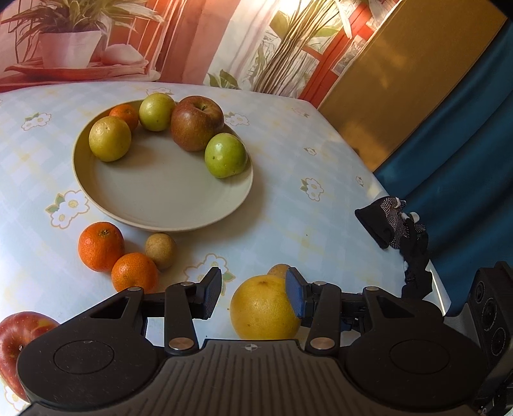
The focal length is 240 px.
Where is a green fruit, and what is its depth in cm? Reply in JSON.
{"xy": [225, 152], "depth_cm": 24.0}
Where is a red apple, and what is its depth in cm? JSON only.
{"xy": [196, 117], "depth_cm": 23.4}
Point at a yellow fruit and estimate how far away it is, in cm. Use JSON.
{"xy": [161, 247], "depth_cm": 17.4}
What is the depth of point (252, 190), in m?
0.288
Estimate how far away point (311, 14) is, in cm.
40.0
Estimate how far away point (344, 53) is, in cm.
53.0
